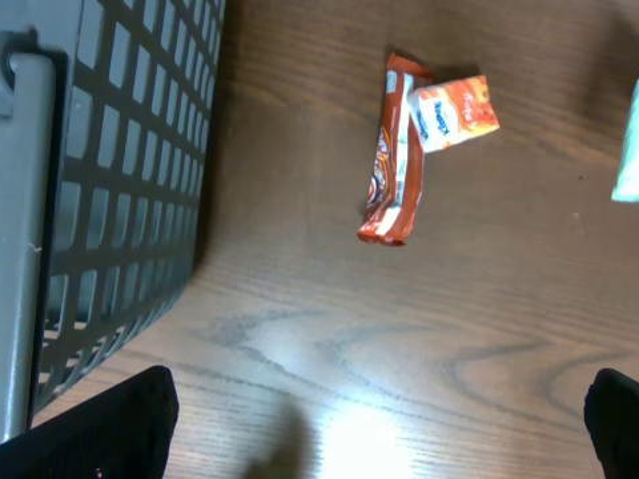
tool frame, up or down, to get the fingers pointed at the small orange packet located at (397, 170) down
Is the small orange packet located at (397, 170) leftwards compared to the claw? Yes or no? no
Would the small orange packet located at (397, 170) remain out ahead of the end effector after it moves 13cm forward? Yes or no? yes
